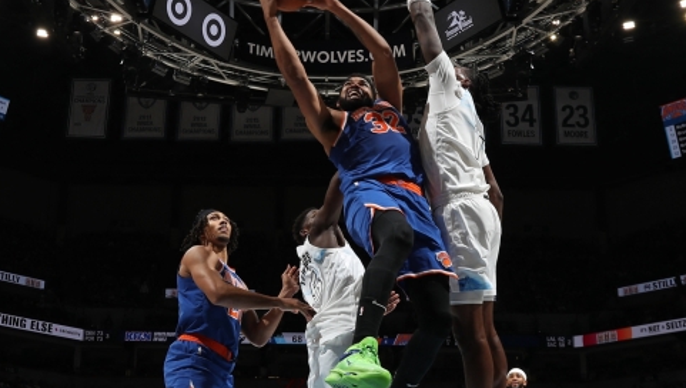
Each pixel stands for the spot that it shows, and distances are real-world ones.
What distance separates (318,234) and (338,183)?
451 mm

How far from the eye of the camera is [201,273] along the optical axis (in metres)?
5.04

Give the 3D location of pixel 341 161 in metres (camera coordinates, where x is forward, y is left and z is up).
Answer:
(4.24, 0.00, 0.15)

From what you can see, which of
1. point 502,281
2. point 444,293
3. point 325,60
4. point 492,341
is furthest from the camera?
point 502,281

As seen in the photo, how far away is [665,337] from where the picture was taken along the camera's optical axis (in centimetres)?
3064

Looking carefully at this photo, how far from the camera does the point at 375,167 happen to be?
4.14m

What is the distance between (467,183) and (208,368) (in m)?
1.93

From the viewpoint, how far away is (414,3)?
185 inches

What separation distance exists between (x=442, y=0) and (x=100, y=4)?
6.74 meters

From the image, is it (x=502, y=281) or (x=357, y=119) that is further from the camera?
(x=502, y=281)

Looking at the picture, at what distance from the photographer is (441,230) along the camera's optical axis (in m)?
4.41

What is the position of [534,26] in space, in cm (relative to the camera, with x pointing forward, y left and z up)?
(1572, -343, 300)

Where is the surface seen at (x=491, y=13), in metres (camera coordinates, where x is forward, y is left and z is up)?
(14.05, -2.38, 2.87)

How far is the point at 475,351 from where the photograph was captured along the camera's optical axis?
4258 millimetres

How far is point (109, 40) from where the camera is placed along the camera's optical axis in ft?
53.7

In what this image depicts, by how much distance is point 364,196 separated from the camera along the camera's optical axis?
400cm

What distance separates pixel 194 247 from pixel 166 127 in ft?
57.0

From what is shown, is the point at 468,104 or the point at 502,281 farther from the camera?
the point at 502,281

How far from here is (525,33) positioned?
52.4 ft

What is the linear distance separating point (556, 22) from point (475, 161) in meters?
11.8

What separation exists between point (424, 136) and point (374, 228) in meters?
0.91

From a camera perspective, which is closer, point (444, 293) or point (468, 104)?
point (444, 293)

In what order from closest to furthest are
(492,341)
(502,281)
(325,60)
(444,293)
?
1. (444,293)
2. (492,341)
3. (325,60)
4. (502,281)
